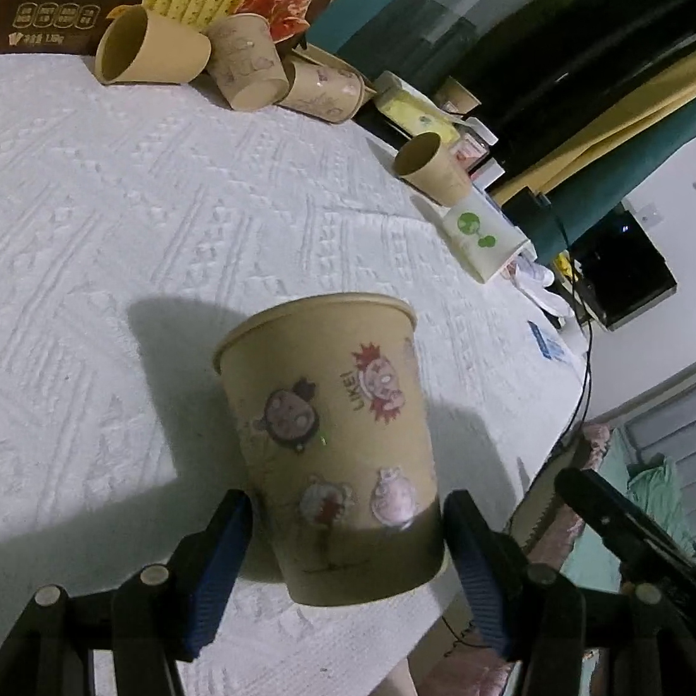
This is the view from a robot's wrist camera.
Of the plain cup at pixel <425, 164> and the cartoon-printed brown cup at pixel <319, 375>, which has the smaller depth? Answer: The cartoon-printed brown cup
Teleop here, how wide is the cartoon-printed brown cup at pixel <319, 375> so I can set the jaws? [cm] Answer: 5.5cm
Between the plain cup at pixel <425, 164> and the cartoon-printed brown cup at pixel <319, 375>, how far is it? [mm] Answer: 412mm
